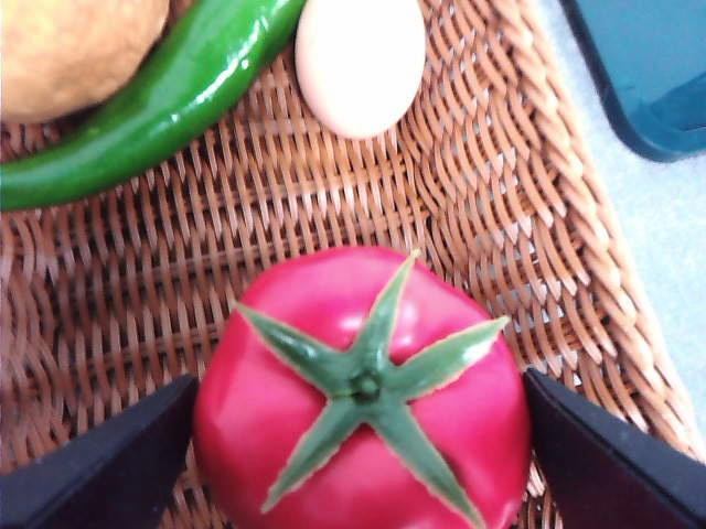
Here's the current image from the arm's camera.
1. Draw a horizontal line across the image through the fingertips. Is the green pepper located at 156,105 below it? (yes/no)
No.
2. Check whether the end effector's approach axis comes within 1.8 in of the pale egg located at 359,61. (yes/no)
No
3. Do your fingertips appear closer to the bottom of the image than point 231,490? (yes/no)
No.
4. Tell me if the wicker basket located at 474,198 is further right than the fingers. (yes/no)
Yes
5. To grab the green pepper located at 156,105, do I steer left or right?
From what I can see, left.
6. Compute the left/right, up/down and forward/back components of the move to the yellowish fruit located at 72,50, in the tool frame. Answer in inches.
It's 3 in left, 3 in up and 1 in forward in the gripper's frame.
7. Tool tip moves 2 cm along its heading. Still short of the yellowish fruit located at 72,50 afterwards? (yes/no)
Yes
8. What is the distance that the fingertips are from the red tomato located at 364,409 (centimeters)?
3 cm in a straight line.
